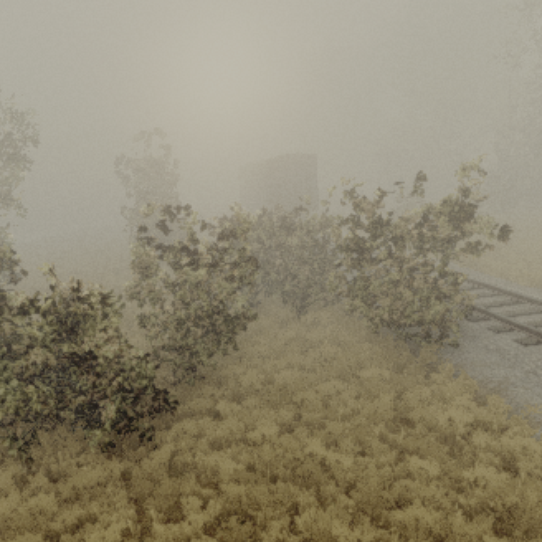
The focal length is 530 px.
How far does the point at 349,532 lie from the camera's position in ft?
21.9

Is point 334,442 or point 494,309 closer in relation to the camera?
point 334,442

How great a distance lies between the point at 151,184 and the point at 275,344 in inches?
764

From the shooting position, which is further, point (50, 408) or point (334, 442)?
point (334, 442)

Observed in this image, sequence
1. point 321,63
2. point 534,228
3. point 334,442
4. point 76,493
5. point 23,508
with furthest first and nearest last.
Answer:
point 321,63, point 534,228, point 334,442, point 76,493, point 23,508

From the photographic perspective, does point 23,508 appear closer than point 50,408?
Yes

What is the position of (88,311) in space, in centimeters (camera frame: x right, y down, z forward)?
(-343, 77, 950)

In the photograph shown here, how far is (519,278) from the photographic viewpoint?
18837 millimetres

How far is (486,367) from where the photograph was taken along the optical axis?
1176 centimetres

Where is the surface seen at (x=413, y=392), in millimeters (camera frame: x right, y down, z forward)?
(2792, 2501, 10865)

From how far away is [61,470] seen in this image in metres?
8.81

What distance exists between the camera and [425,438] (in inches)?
371

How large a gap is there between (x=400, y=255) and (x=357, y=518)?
6.80m

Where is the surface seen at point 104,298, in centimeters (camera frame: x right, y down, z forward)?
(-301, 51, 923)

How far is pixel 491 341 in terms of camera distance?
13.0 metres

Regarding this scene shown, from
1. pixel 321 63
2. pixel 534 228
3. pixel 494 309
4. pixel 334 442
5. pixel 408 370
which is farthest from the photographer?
pixel 321 63

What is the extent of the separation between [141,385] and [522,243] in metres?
21.1

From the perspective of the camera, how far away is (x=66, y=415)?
10.9 m
